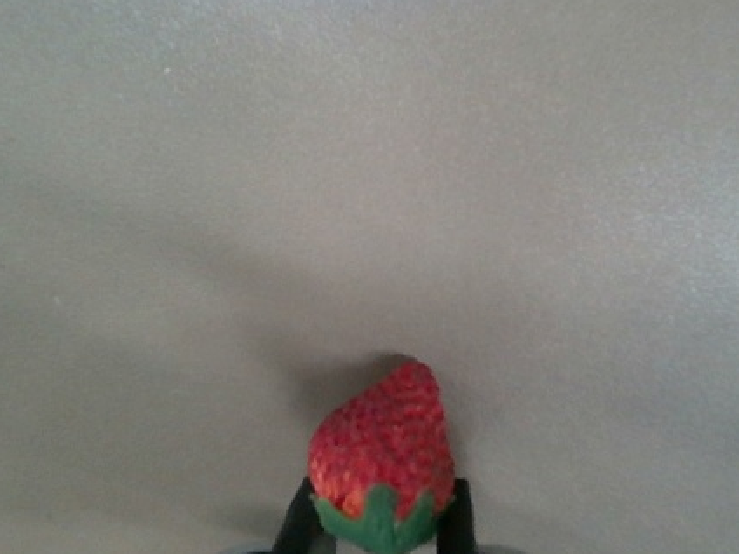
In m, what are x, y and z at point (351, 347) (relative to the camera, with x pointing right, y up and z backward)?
(-0.004, -0.016, -0.155)

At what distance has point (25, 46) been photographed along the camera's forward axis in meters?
0.14

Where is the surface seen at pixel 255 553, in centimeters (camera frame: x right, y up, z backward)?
(-2.1, -5.1, -12.7)

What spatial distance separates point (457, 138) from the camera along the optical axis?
0.14 m

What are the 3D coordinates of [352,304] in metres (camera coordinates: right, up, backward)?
(-0.003, -0.006, -0.153)

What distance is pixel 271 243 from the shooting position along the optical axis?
15.1 cm

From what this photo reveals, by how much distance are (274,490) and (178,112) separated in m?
0.09

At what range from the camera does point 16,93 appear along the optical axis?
0.15 metres

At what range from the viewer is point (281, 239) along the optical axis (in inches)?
5.93

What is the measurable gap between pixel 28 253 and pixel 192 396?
0.154ft

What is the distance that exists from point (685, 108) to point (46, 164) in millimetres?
139

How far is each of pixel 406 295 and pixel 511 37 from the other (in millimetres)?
60

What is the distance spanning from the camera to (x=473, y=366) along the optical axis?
15.4 centimetres

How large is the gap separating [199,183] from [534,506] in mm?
108

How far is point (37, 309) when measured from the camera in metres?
0.15

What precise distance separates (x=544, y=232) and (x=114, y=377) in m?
0.10

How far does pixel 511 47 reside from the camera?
14.1 cm

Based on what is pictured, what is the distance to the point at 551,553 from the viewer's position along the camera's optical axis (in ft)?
0.53
